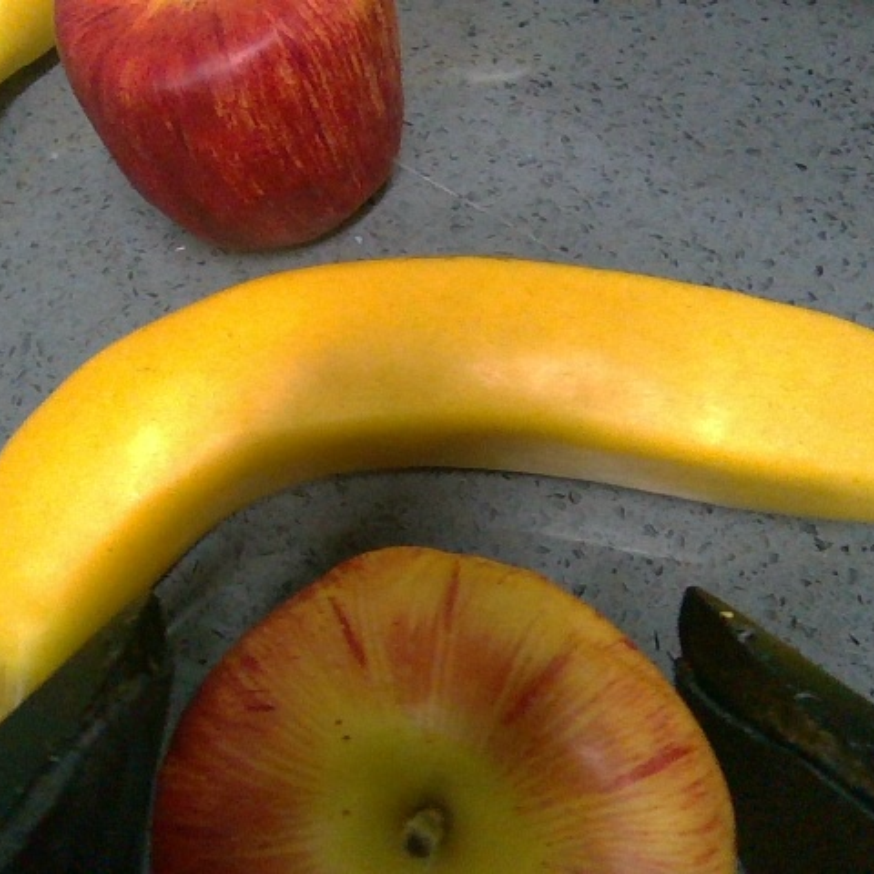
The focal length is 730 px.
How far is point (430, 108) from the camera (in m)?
0.19
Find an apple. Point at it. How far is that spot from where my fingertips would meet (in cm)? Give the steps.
Where the fingertips would meet: at (405, 600), depth ≈ 10.2 cm
Apple: at (434, 711), depth ≈ 7.2 cm
Ahead = object depth − fingertip depth = 7.2 − 10.2 = -3.0 cm
Right of the fingertips ≈ 0.0 cm
Down from the fingertips ≈ 0.5 cm
Total distance = √(ahead² + right² + down²) = √((-3.0)² + 0.0² + 0.5²) = 3.0 cm
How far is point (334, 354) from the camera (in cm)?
12.3
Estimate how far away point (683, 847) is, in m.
0.07
